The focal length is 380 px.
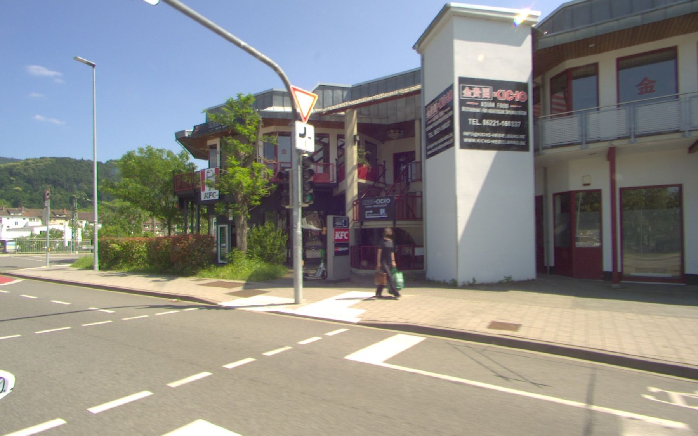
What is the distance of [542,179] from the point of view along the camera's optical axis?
1395 cm

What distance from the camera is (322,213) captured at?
24.2 metres

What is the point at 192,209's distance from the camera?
2540 centimetres

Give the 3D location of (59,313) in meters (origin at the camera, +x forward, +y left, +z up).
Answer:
(7.87, 5.97, -1.89)

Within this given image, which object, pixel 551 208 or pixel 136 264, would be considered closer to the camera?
pixel 551 208

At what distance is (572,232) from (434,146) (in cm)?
540

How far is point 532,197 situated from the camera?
11317mm

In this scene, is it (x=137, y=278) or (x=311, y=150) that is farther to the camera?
(x=137, y=278)

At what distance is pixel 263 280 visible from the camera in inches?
499

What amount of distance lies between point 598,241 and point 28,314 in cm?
1530

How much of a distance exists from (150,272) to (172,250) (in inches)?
71.1

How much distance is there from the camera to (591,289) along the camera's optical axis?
10405 mm

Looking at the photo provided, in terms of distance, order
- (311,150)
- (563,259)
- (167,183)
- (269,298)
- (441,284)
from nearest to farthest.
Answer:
(311,150)
(269,298)
(441,284)
(563,259)
(167,183)

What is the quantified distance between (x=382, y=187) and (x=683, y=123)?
463 inches

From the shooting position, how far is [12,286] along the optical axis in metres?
12.4

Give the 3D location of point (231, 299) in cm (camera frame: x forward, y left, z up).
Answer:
(961, 296, -199)

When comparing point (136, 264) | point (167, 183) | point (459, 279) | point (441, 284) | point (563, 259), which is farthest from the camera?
point (167, 183)

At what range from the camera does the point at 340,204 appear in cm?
2050

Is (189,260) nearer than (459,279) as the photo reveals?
No

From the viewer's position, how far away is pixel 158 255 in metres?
15.2

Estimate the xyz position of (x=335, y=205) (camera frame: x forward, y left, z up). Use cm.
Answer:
(2043, 73, 63)

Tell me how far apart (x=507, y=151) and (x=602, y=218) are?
405 cm

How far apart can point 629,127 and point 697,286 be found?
4894mm
